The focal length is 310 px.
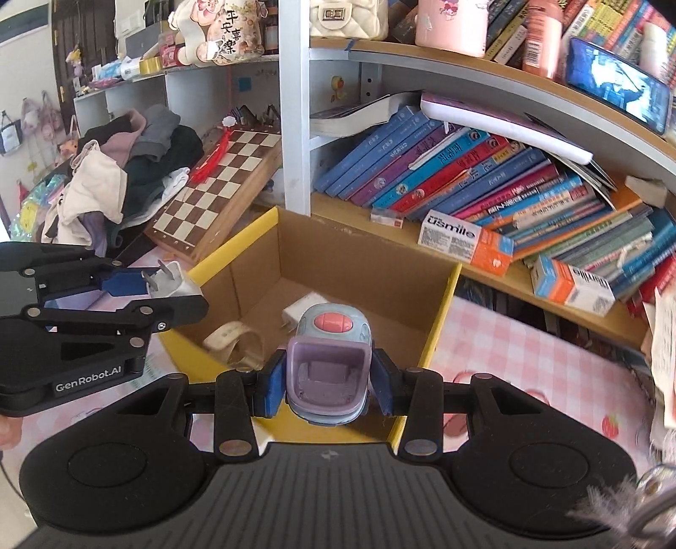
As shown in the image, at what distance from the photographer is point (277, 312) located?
42.0cm

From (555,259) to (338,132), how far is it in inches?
15.76

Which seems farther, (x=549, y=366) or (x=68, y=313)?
(x=549, y=366)

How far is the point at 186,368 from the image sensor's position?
0.932ft

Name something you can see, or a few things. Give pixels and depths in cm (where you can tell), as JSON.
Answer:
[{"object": "charger", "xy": [173, 285], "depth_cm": 17.4}, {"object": "white block", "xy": [302, 308]}, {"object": "tape roll", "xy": [235, 340], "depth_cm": 27.3}, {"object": "box", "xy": [440, 321], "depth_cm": 25.6}, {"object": "pink checked cloth", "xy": [528, 350], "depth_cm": 37.0}]

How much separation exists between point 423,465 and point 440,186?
473mm

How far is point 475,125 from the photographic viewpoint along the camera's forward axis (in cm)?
27.9

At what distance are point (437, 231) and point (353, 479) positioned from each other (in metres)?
0.44

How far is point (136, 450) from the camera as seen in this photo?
4.9 centimetres

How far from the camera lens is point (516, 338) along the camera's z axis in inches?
15.23

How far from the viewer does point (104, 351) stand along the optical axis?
0.11 m

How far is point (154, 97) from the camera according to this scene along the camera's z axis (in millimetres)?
882

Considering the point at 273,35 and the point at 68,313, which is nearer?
the point at 68,313

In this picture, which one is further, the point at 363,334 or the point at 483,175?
the point at 483,175

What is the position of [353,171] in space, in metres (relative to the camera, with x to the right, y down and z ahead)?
(0.047, -0.191, 0.525)

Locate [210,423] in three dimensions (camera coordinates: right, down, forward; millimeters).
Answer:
(-123, 151, 294)

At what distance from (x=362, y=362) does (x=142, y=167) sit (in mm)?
589

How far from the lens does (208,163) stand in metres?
0.52
